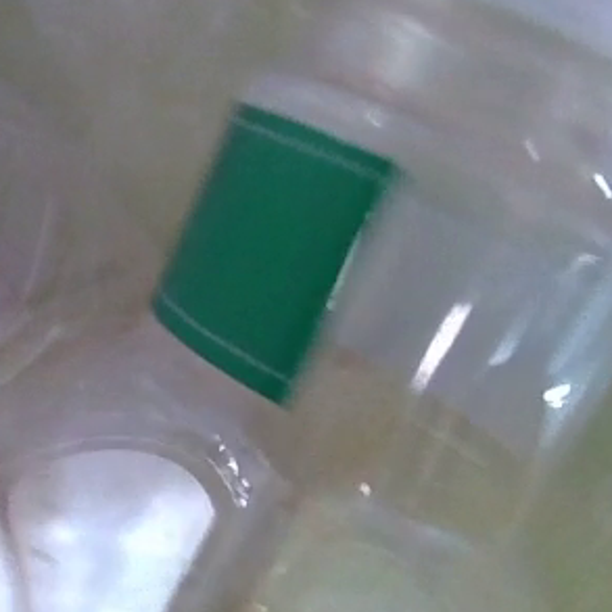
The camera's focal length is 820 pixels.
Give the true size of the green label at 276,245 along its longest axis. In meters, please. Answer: about 0.034 meters
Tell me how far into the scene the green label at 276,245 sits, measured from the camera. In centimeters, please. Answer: about 10.9 centimeters
